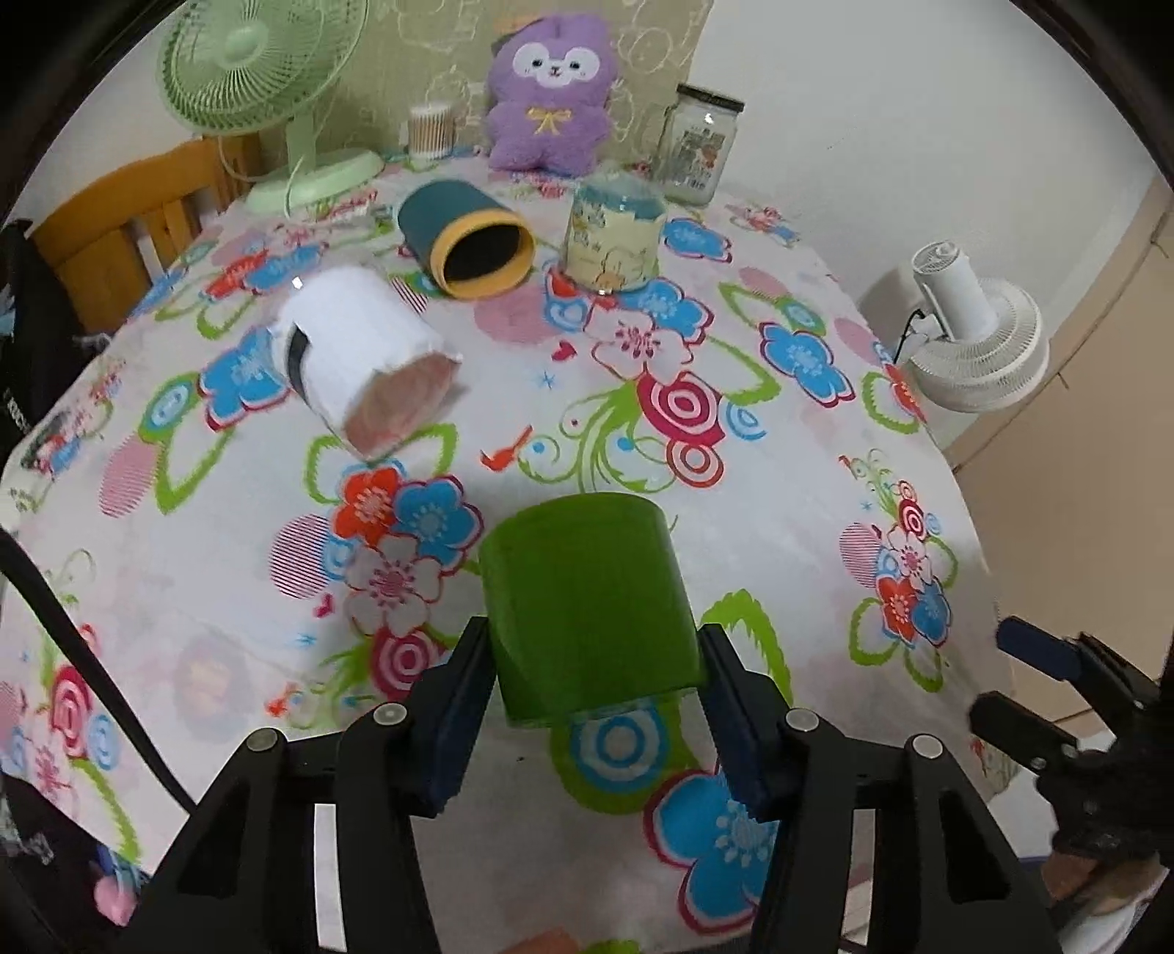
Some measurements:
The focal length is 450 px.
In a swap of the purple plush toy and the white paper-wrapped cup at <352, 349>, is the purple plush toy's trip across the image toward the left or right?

left

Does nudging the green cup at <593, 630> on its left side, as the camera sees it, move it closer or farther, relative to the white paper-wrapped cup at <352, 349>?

farther

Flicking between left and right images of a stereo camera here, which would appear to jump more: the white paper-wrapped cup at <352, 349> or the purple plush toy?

the white paper-wrapped cup

